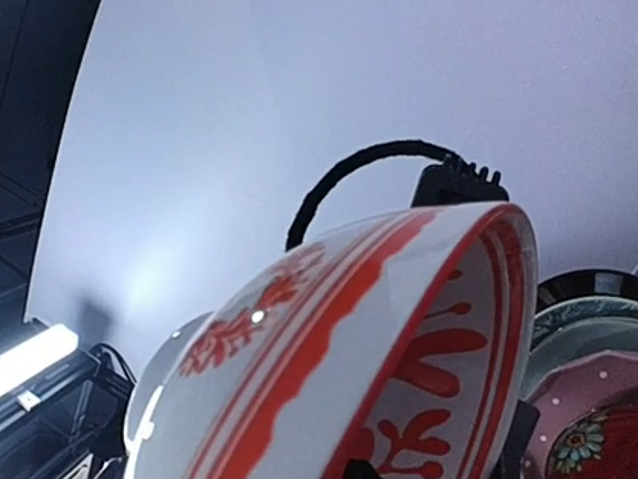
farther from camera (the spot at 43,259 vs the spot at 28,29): the spot at 28,29
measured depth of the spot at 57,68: 301.4 centimetres
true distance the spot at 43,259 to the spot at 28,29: 248.7 centimetres
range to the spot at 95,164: 79.5 centimetres
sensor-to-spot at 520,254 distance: 15.5 centimetres
